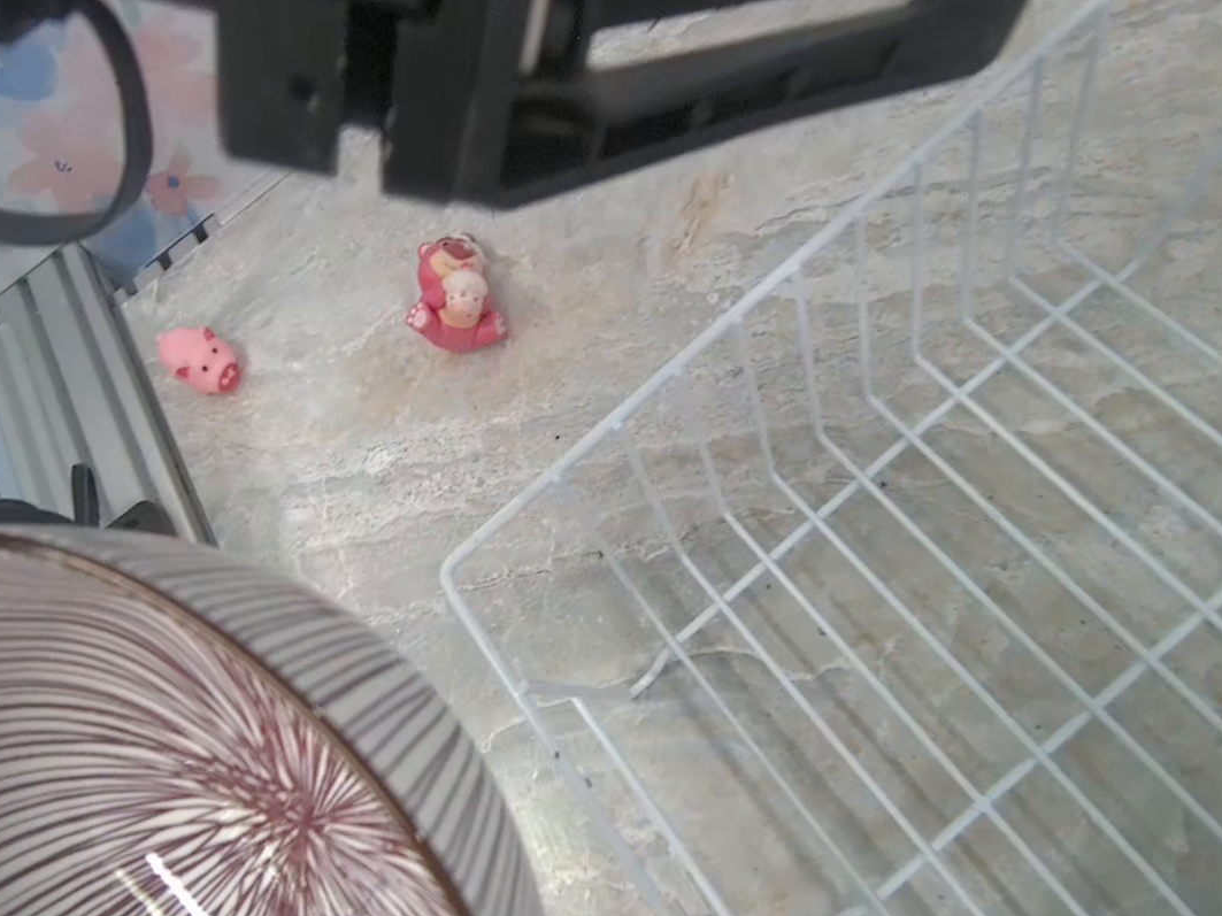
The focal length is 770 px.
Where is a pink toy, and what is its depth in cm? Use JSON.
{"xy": [197, 356], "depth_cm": 43.2}
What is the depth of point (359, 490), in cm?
40.7
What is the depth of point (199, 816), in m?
0.13
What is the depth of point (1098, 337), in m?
0.33
